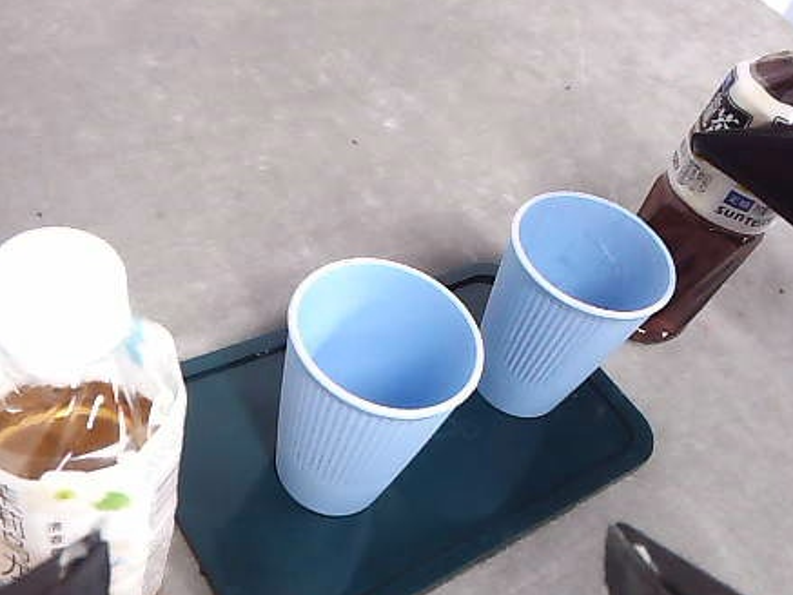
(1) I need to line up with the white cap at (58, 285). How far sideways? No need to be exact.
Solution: My estimate is 71 mm left.
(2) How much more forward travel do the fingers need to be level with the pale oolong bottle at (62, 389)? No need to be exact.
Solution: 85 mm in the pointing direction.
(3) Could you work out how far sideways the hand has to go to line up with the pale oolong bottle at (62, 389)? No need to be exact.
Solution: Should be 75 mm left.
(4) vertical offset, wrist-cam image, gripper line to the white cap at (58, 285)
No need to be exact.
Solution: Estimate: 19 mm up.
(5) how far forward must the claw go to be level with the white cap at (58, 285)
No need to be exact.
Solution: About 80 mm along the axis.
